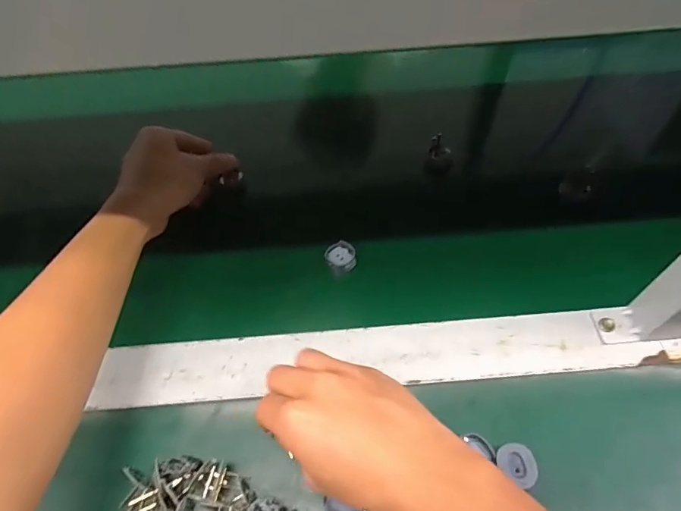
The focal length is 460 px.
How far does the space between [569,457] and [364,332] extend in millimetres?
168

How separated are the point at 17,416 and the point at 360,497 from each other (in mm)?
182

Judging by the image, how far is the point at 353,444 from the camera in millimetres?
241

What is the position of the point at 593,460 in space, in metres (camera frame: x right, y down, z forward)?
(0.174, 0.141, 0.317)

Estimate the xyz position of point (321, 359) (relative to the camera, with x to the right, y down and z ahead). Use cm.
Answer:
(-1.2, 6.7, 29.8)

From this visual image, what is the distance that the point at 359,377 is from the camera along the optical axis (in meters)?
0.27

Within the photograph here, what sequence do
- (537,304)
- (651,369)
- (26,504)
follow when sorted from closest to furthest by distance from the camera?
(26,504) < (651,369) < (537,304)

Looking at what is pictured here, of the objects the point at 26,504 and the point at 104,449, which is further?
the point at 104,449

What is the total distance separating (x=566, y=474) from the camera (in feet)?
1.02

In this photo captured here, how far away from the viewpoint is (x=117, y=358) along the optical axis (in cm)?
36.8

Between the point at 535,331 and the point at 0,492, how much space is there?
0.36 metres

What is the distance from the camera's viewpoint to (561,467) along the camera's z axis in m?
0.31

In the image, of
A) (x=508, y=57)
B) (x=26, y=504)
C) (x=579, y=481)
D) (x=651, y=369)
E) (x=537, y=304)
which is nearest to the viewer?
(x=26, y=504)

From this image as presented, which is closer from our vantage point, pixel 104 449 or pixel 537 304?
pixel 104 449

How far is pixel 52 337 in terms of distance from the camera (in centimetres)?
26.3

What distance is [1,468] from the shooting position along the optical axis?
22.8 cm

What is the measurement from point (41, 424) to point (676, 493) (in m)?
0.40

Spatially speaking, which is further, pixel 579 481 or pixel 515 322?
pixel 515 322

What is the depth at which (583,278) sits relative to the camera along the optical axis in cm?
42.6

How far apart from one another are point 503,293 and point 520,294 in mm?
17

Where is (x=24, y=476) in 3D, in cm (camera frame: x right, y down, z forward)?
(-16.3, 11.4, 23.8)

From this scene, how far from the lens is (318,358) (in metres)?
0.30

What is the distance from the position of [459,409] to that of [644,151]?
720mm
